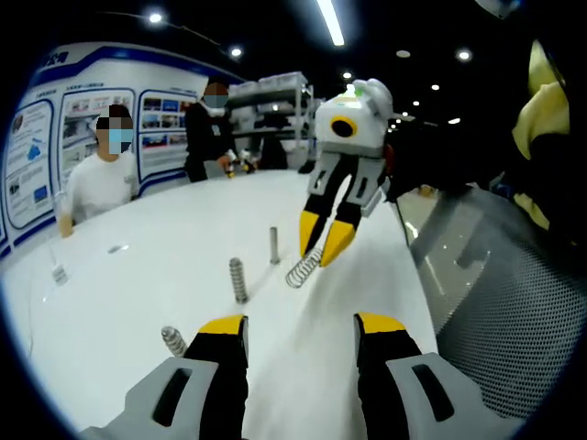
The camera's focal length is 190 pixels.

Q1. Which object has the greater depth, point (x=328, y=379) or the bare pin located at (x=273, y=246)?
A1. the bare pin located at (x=273, y=246)

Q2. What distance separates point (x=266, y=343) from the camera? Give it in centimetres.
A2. around 16.3 cm

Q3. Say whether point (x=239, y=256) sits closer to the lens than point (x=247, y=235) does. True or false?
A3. true

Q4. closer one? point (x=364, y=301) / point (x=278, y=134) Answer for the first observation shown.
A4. point (x=364, y=301)

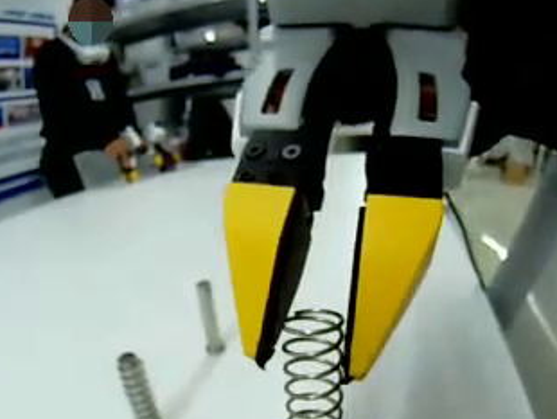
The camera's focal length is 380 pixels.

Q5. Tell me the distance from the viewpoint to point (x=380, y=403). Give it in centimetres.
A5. around 20.8 cm

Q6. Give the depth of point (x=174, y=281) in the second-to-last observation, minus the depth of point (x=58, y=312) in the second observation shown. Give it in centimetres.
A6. -12.2 cm

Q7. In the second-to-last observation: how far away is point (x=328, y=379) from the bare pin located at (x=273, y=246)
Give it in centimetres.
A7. around 20.0 cm

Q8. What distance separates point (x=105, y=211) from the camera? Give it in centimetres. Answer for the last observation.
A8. around 87.2 cm

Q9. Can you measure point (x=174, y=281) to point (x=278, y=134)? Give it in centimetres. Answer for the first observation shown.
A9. around 247.6 cm

